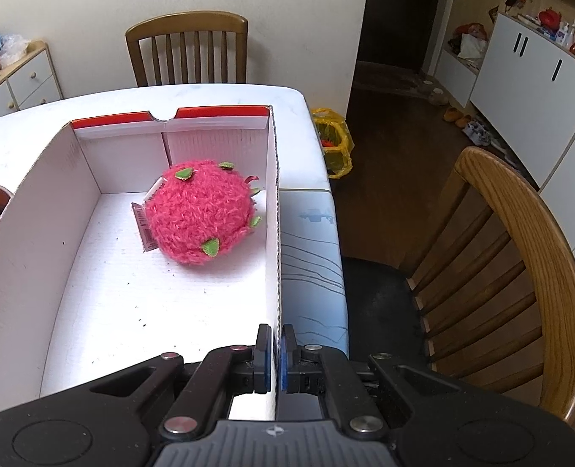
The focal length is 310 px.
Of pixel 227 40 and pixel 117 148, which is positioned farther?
pixel 227 40

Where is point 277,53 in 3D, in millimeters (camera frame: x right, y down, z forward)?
(-33, -716, 1110)

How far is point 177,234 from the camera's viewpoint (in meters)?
0.239

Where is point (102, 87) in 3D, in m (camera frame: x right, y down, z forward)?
(-0.801, -0.663, 1.110)

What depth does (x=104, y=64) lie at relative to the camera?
102.9 cm

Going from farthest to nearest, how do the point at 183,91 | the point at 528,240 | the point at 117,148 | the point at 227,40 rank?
the point at 227,40 → the point at 183,91 → the point at 528,240 → the point at 117,148

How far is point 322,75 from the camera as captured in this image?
119.1 cm

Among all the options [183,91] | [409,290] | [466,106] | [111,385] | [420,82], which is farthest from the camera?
[420,82]

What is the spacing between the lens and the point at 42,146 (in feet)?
1.335

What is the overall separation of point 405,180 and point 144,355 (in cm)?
156.6

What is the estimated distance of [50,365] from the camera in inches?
7.98

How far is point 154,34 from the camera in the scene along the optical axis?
2.952ft

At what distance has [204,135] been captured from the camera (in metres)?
0.283

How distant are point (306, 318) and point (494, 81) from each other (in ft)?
7.575

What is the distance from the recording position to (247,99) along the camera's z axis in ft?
1.595

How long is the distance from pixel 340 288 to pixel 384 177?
54.90 inches

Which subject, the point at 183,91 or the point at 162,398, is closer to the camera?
the point at 162,398

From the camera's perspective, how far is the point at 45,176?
224mm

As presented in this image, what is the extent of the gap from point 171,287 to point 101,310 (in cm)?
7.1

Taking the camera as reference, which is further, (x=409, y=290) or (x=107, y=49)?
(x=107, y=49)

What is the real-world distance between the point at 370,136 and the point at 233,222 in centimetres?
173.4

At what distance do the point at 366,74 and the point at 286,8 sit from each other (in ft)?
5.316

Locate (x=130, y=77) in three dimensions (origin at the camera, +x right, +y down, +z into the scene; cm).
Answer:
(-65.2, -67.7, 110.3)
